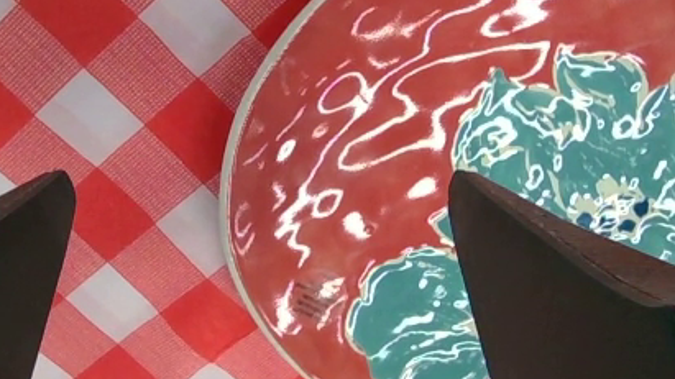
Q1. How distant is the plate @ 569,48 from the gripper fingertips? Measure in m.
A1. approximately 0.142 m

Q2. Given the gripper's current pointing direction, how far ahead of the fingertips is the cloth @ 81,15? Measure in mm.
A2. approximately 93 mm

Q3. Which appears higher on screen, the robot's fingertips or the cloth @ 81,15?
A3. the cloth @ 81,15

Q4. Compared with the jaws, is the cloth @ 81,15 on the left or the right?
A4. left

